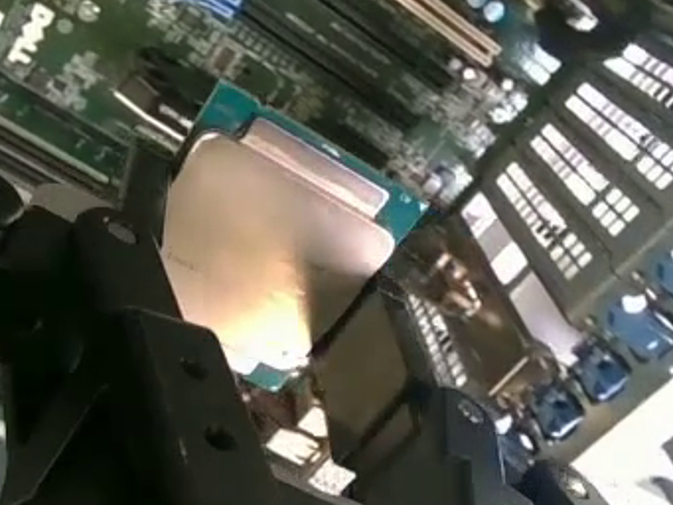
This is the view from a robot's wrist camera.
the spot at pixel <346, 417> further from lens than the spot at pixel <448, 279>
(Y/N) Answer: N
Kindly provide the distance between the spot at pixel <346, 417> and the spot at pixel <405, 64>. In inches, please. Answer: 8.5 in
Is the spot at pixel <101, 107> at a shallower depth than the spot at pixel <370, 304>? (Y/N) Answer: N
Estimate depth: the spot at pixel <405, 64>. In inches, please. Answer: 12.8 in
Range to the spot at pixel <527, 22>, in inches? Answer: 12.7 in
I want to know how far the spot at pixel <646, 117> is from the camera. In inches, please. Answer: 11.3 in
